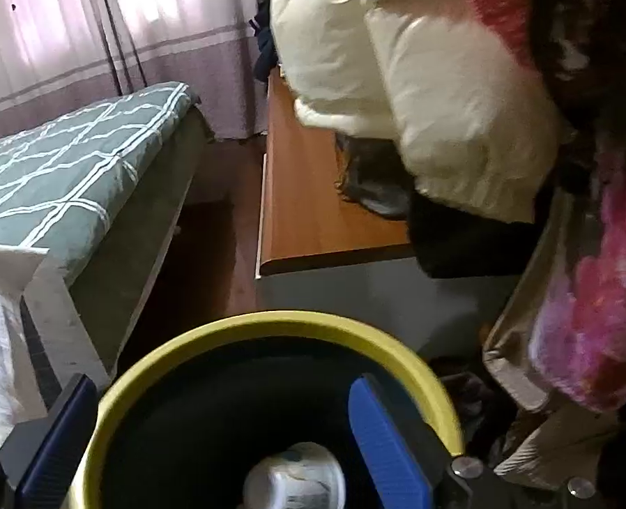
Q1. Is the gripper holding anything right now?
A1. No, its fingers are open and don't appear to be holding anything.

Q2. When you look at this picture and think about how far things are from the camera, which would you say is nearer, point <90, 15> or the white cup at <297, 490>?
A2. white cup at <297, 490>

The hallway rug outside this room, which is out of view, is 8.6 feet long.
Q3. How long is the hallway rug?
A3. The hallway rug is 8.6 feet long.

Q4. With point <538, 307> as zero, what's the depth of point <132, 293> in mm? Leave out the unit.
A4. 814

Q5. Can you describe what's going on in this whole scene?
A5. This looks like a bedroom, with a bed under a green and white patterned cover on the left and pale curtains behind it. A wooden surface with bulky cream items above it is on the right, near some pink floral fabric. In front, two blue-padded gripper fingers are over a dark bin with a yellow rim, which has a white container inside.

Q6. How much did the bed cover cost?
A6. Can't tell from the photo.

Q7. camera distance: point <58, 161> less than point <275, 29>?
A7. no

